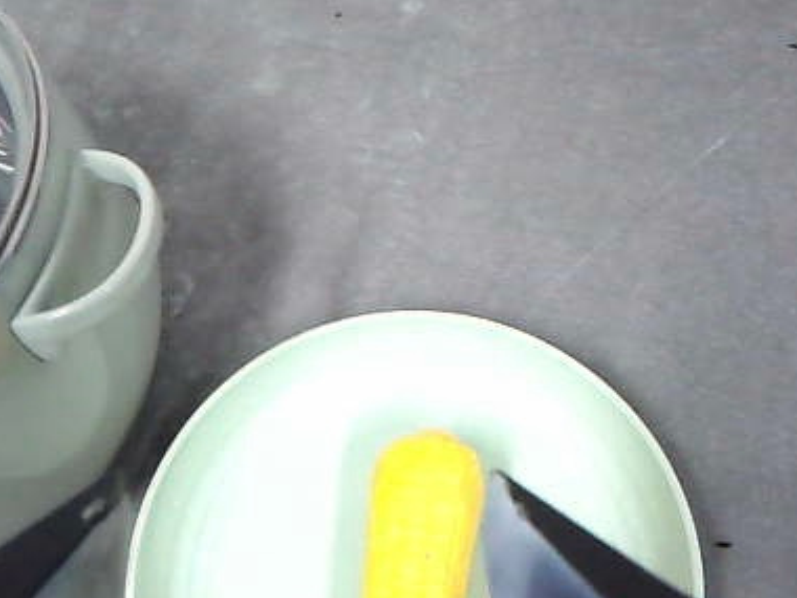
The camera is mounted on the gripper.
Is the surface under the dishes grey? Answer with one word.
Yes
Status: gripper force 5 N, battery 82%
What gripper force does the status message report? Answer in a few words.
5 N
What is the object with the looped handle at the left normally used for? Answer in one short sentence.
It is normally used for cooking food.
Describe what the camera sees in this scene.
A pale green round plate holding a yellow ear of corn sits on a grey surface. To the left is part of a pale green pot with a looped handle and a glass lid. Dark gripper fingers reach in from the bottom of the view.
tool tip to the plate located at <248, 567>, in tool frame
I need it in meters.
The hand-frame displacement from the fingertips to the plate located at <248, 567> is 0.022 meters left, 0.148 meters down and 0.186 meters forward.
